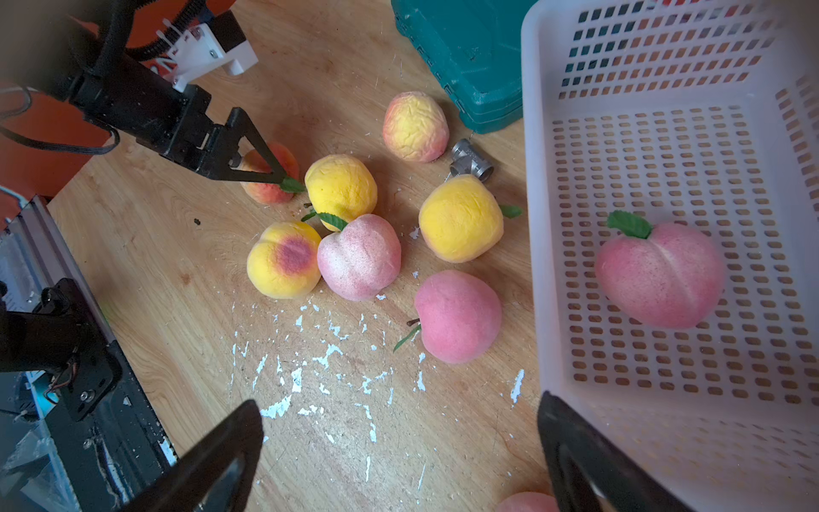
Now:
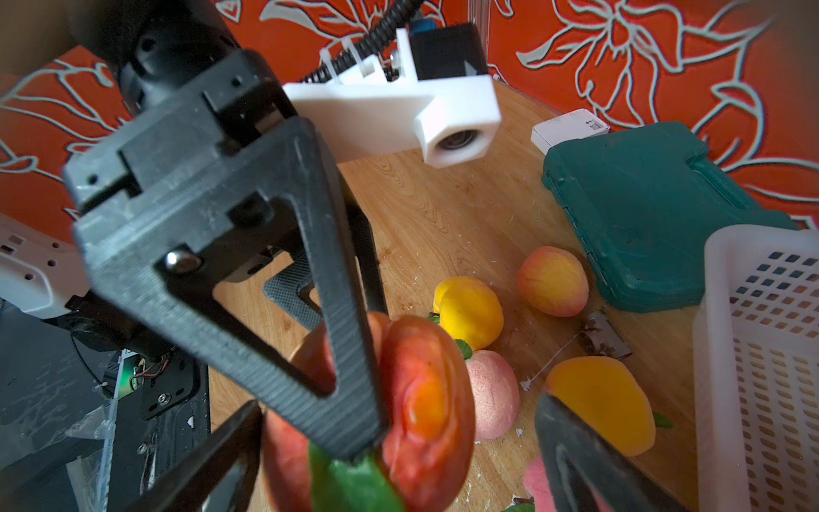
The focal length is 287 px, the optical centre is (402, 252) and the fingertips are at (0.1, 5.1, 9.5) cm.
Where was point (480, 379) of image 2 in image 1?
[351, 241]
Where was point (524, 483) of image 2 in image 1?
[418, 309]
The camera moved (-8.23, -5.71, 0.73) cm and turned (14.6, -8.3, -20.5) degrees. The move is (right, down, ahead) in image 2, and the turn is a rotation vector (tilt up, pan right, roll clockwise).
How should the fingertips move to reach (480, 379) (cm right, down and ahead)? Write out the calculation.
Match in image 1: (351, 241)
Lens distortion: small
With the camera's turn undone = (351, 241) rotated by (-14.6, 8.3, 20.5) degrees = (386, 303)
Parallax in x = 386 - 480 = -94 px
Pixels from centre = 386 - 402 = -16 px
Depth = (focal length * move right - pixels from centre * move ahead) / parallax = (287 * (-8.23) - (-16) * 0.73) / (-94) = (-2362.01 - (-11.68)) / (-94) = -2350.33 / (-94) = 25.0 cm
Right of the camera: about 6.8 cm
Down from the camera: about 10.4 cm
Offset = (right, down, depth) - fingertips = (6.8, 10.4, 25.0) - (0.1, 5.1, 9.5) = (6.7, 5.3, 15.5) cm
Is that point where the fingertips would close? no
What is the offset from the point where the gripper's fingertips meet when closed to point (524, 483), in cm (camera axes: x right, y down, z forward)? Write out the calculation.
Match in image 1: (418, 309)
Lens distortion: small
With the camera's turn undone = (418, 309) rotated by (-14.6, 8.3, 20.5) degrees = (426, 401)
Parallax in x = 426 - 524 = -98 px
Pixels from centre = 426 - 402 = 24 px
Depth = (focal length * move right - pixels from centre * move ahead) / parallax = (287 * (-8.23) - 24 * 0.73) / (-98) = (-2362.01 - 17.52) / (-98) = -2379.53 / (-98) = 24.3 cm
Right of the camera: about 10.3 cm
Down from the camera: about 18.3 cm
Offset = (right, down, depth) - fingertips = (10.3, 18.3, 24.3) - (0.1, 5.1, 9.5) = (10.2, 13.2, 14.8) cm
Is that point where the fingertips would close? no
